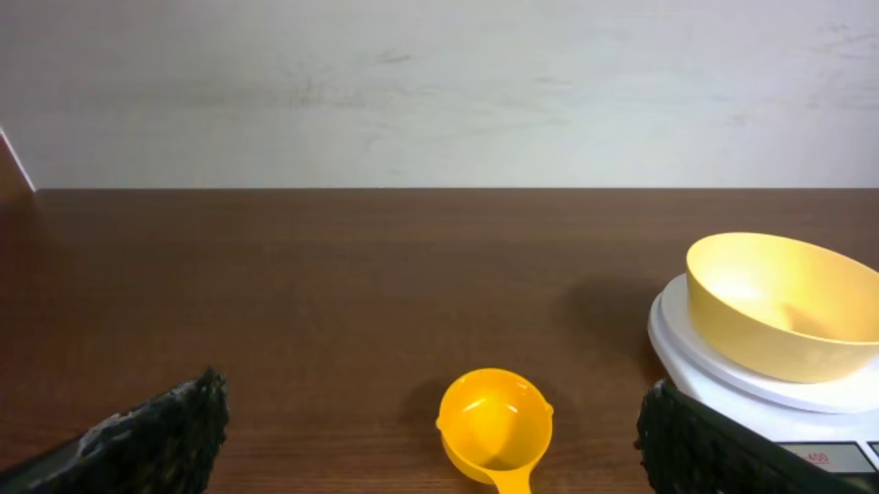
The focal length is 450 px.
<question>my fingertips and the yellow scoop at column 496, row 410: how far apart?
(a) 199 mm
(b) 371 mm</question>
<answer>a</answer>
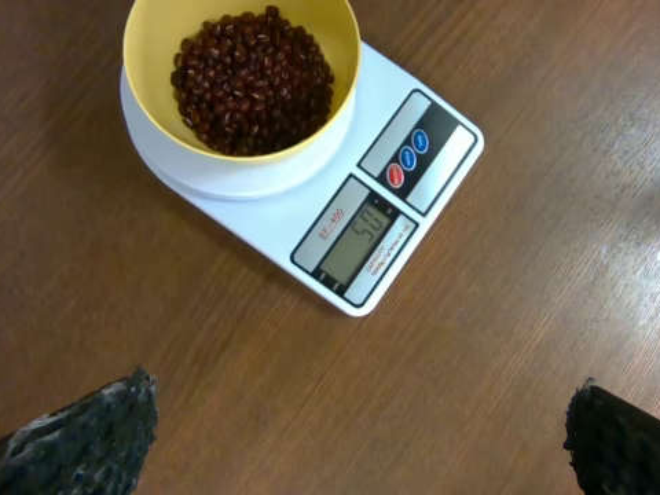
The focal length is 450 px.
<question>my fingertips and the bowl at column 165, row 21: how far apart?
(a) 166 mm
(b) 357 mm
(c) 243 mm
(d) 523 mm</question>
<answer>c</answer>
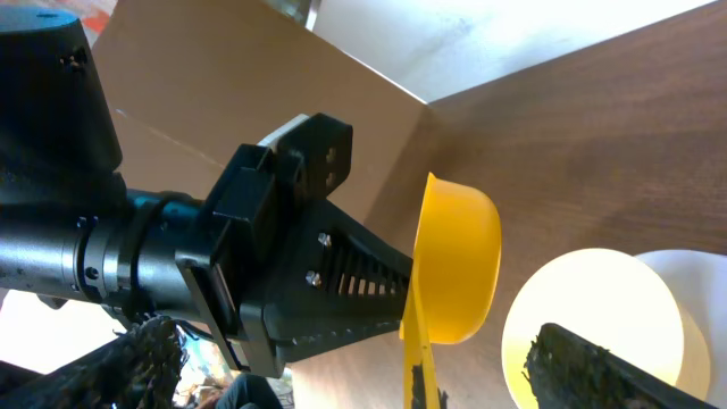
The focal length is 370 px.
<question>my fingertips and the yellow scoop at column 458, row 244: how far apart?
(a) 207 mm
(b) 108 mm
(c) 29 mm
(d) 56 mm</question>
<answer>d</answer>
